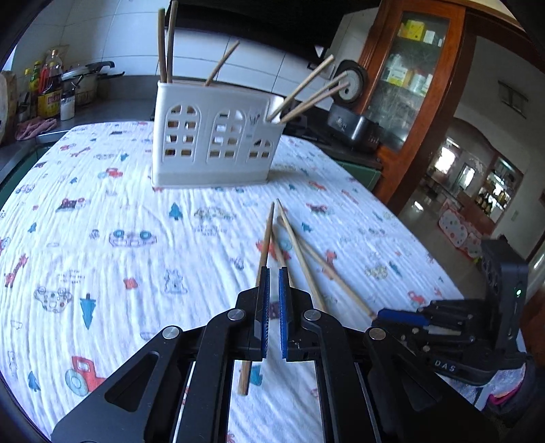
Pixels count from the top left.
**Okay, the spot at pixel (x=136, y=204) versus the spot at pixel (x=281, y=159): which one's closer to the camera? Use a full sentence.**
In the depth comparison of the spot at pixel (x=136, y=204) and the spot at pixel (x=281, y=159), the closer one is the spot at pixel (x=136, y=204).

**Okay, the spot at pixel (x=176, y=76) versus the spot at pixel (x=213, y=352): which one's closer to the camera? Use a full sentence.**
In the depth comparison of the spot at pixel (x=176, y=76) and the spot at pixel (x=213, y=352), the closer one is the spot at pixel (x=213, y=352).

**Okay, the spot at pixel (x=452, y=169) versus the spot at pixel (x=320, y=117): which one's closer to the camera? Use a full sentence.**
In the depth comparison of the spot at pixel (x=452, y=169) and the spot at pixel (x=320, y=117), the closer one is the spot at pixel (x=320, y=117).

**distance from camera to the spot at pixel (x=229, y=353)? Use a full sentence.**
The spot at pixel (x=229, y=353) is at a depth of 2.4 in.

